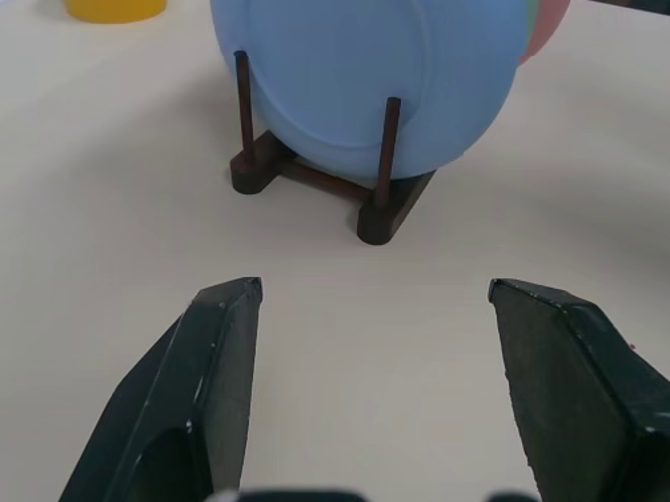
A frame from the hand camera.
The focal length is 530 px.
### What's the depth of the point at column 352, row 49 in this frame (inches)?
10.4 in.

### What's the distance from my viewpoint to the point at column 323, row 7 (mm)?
256 mm.

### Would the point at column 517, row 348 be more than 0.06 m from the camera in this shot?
Yes.

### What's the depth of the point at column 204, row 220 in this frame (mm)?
325 mm.

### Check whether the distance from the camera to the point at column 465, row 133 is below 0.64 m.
Yes.

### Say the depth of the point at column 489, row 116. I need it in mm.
276 mm.

